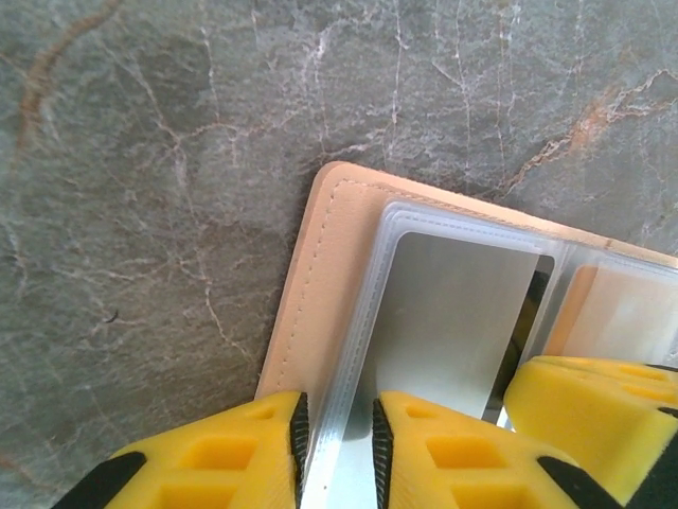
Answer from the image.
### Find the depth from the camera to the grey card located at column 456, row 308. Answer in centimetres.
10.3 cm.

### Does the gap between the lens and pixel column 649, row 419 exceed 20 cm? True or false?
False.

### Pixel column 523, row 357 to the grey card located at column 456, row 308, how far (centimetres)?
3.6 cm.

